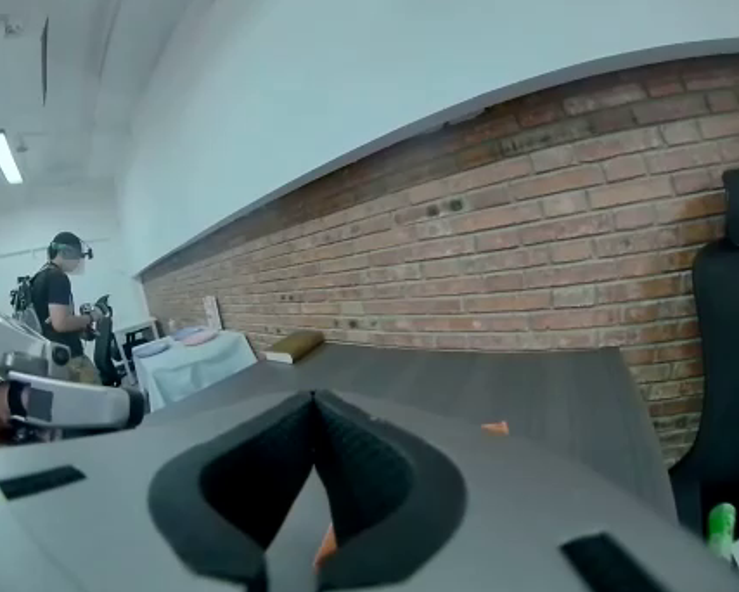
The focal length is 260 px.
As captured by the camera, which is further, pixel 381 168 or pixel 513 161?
pixel 381 168

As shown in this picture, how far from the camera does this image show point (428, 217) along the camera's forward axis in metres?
0.76

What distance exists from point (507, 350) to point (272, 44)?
1.33m

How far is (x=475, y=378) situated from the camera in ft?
2.18

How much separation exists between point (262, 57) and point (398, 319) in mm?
1134

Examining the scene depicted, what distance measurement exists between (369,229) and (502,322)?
0.51 m

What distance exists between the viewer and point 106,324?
5.414ft

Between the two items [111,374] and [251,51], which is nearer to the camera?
[251,51]

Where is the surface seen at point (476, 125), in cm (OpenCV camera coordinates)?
(30.7, -44.3, 61.0)

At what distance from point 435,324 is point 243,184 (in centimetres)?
93.1

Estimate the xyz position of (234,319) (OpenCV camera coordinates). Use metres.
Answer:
(-0.866, 0.169, 1.542)

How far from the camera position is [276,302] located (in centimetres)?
125.0

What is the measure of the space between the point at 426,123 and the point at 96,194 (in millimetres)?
4417

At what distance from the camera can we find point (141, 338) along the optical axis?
258.2 cm

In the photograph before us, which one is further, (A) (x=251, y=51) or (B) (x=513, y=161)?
(A) (x=251, y=51)

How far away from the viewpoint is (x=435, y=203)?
29.08 inches

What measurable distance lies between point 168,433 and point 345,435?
79.4cm

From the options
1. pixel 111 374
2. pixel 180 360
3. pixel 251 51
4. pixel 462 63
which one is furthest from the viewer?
pixel 111 374

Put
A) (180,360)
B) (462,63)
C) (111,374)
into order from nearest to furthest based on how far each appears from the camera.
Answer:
1. (462,63)
2. (180,360)
3. (111,374)

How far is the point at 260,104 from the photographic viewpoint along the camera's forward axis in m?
0.78

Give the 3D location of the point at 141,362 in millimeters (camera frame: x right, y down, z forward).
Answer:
(-1290, 433, 1142)

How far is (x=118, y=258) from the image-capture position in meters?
2.63

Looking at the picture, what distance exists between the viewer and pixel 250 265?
4.246ft
